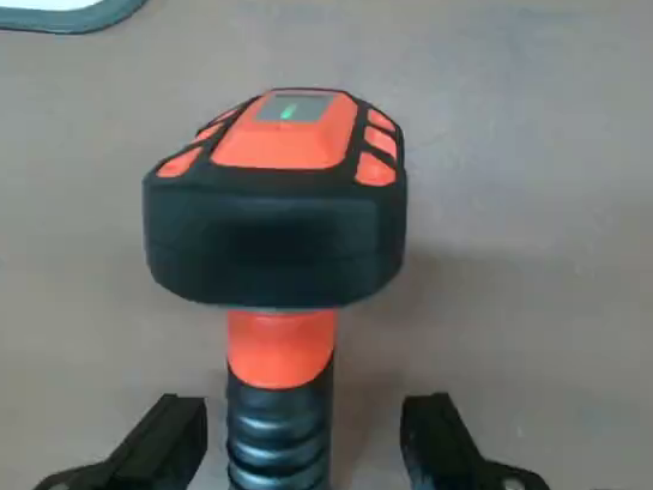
Operator: Pixel (204, 383) from pixel (337, 16), distance?
1. 16.5cm
2. 8.4cm
3. 32.5cm
4. 63.8cm
Robot: 1
Operator: Looking at this photo, what's the depth of pixel (110, 261)?
1. 20.3cm
2. 9.8cm
3. 14.1cm
Robot: 1
Operator: Camera-to-pixel (337, 16) range?
1. 18.8cm
2. 30.2cm
Robot: 1
Operator: More than 30cm between the camera and pixel (8, 235)?
1. Yes
2. No
Robot: 2
Operator: what is distance of pixel (204, 383) to the camera
1. 42.8cm
2. 20.4cm
Robot: 2
Operator: Can you measure pixel (630, 112) to pixel (110, 261)?
1. 139.6cm
2. 76.1cm
3. 22.6cm
4. 41.4cm
Robot: 3
Operator: Distance of pixel (8, 235) relative to pixel (500, 240)?
1. 21.2cm
2. 10.2cm
3. 30.5cm
4. 14.7cm
Robot: 1
